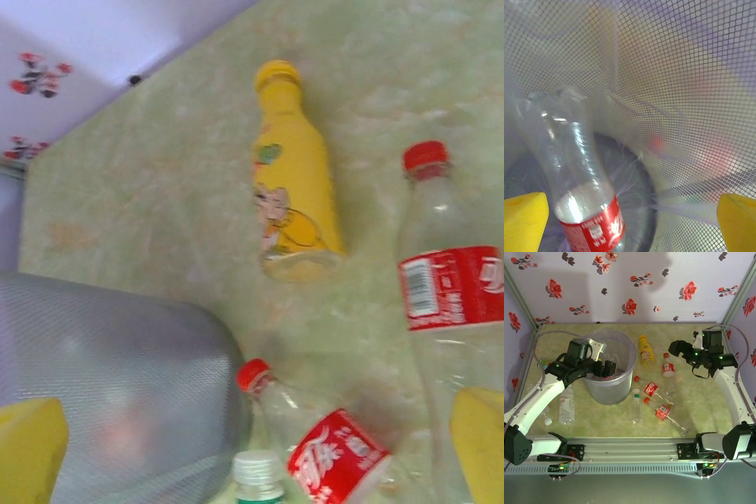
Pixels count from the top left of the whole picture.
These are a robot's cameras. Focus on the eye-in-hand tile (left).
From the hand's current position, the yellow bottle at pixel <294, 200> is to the right.
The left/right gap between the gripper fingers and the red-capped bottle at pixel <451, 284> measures 11.8 centimeters to the right.
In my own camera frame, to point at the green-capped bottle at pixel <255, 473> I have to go down.
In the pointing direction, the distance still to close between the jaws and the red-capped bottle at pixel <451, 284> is 14.2 centimeters.
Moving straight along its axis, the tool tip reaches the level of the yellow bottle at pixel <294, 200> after 22.7 centimeters.
